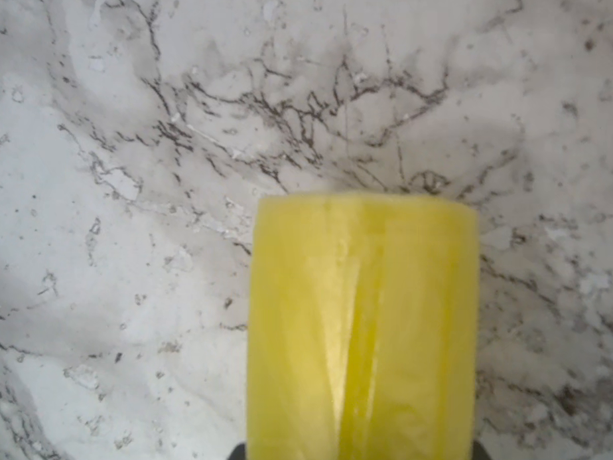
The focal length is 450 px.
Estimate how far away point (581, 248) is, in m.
0.108
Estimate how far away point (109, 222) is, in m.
0.142
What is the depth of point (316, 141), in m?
0.126
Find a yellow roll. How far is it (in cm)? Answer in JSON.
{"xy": [366, 265], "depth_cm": 7.2}
